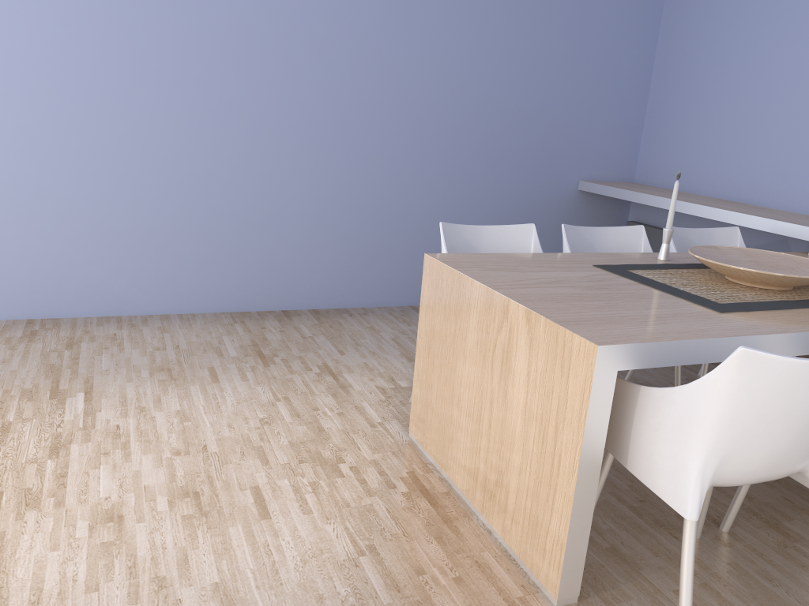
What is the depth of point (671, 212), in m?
2.69
